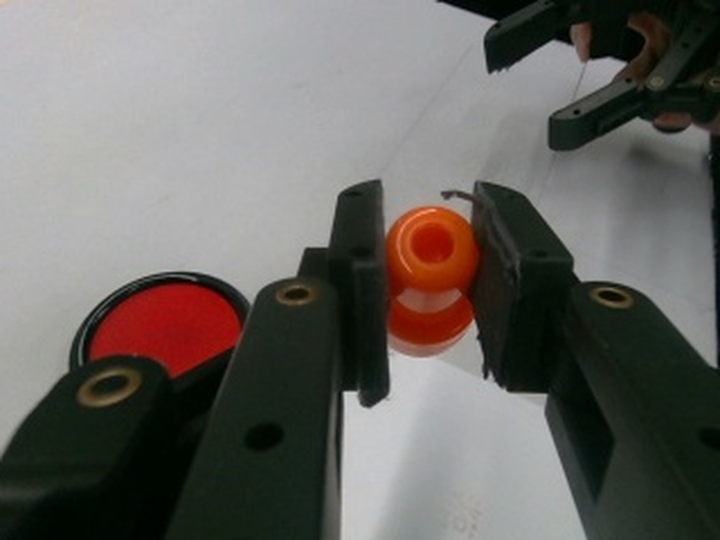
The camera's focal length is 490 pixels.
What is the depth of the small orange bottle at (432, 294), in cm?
11.4
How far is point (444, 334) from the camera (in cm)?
11.0
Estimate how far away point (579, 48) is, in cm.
28.3
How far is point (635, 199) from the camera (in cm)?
31.1
